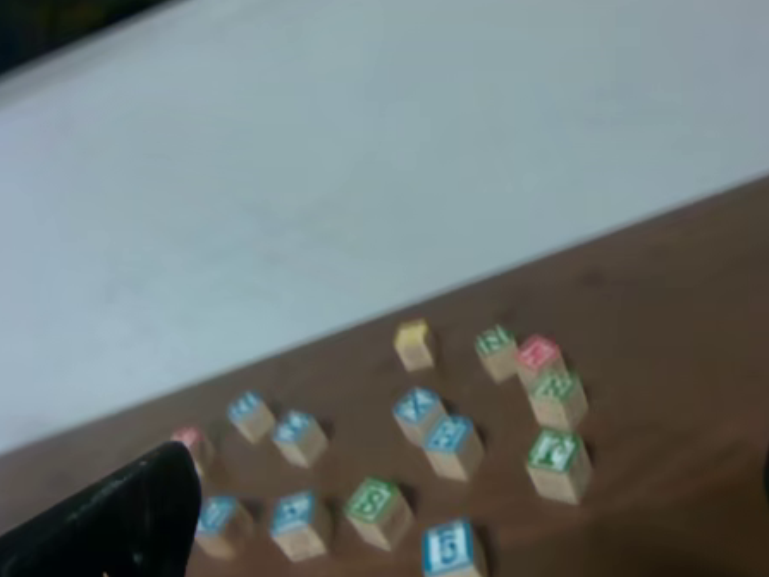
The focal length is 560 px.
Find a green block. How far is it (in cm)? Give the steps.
Position in the image: (554, 448)
Opposite edges: (534, 446), (576, 454)
Size in the image = √((576 - 534)² + (454 - 446)²) = 43 px
Actual size ≈ 2.9 cm
Depth = focal length · actual size / size in the image = 560 · 2.9 / 43 = 37.8 cm
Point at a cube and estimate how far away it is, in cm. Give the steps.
Position in the image: (451, 539)
Opposite edges: (424, 560), (482, 554)
Size in the image = √((482 - 424)² + (560 - 554)²) = 58 px
Actual size ≈ 3.4 cm
Depth = focal length · actual size / size in the image = 560 · 3.4 / 58 = 32.8 cm
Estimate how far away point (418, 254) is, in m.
0.635
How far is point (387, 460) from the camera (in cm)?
45.5
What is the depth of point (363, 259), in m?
0.634
